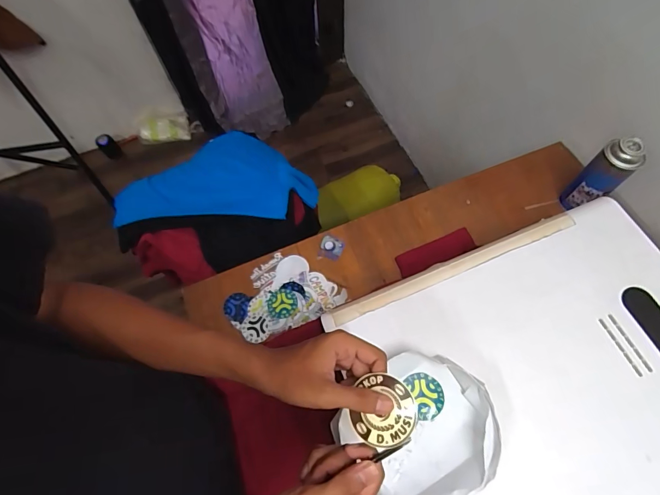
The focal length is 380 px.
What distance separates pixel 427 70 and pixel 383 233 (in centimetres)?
106.6

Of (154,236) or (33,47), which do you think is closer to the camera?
(154,236)

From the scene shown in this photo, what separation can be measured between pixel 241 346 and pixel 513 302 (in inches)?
15.44

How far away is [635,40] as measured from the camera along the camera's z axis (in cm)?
128.1

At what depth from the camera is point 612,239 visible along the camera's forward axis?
0.57m

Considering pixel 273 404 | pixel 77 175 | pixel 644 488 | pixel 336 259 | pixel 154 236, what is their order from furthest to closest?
pixel 77 175
pixel 154 236
pixel 336 259
pixel 273 404
pixel 644 488

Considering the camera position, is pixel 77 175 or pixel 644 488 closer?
pixel 644 488

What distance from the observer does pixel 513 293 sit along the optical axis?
551mm

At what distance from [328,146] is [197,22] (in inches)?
29.65

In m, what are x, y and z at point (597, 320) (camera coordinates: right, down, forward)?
(0.373, 0.102, 0.527)

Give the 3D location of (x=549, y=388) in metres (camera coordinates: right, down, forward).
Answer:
(0.290, 0.185, 0.498)

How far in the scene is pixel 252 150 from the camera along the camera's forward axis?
1110 mm

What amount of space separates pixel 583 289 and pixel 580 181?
287 mm

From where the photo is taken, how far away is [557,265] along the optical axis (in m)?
0.56

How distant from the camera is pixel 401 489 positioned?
453 mm

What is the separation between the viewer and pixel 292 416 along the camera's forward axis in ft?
2.23

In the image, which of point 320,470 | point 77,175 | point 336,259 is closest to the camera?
point 320,470

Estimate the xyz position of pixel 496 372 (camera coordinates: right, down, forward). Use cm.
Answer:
(22.5, 16.9, 51.1)

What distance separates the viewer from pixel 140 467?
0.32 metres

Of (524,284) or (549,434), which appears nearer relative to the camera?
(549,434)

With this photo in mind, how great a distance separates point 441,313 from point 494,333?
7.6cm

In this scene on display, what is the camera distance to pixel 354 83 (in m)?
2.01

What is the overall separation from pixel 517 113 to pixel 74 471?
171.8cm
